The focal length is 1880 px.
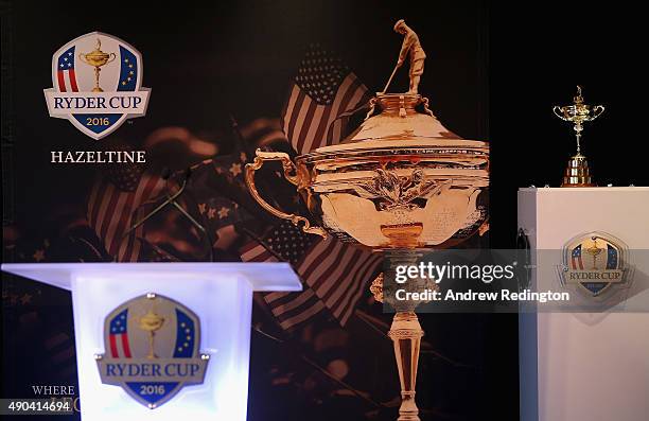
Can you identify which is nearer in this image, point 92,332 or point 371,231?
point 92,332

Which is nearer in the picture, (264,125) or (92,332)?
(92,332)

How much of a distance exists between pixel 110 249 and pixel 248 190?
2.18 ft

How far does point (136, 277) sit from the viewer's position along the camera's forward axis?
5895 mm

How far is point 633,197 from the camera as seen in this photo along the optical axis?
7531 mm

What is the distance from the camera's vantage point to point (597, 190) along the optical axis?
755 centimetres

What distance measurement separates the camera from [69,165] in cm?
823

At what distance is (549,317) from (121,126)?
2.07m

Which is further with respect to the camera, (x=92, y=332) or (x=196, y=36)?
(x=196, y=36)

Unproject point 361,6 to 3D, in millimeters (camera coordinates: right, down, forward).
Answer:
(158, -882, 8133)

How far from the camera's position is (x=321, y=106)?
815 centimetres

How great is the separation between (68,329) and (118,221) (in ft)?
1.77

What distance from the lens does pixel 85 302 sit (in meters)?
5.88

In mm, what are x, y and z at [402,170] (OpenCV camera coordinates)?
(336, -174, 8102)

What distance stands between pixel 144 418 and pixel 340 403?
2.56 meters

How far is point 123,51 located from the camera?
8172 mm

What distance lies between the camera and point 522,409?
8.34 m

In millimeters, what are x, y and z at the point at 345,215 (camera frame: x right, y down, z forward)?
(90, 23, 8203)

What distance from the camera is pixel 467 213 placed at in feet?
26.7

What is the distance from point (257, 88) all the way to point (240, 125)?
0.58 ft

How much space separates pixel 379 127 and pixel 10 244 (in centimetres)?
171
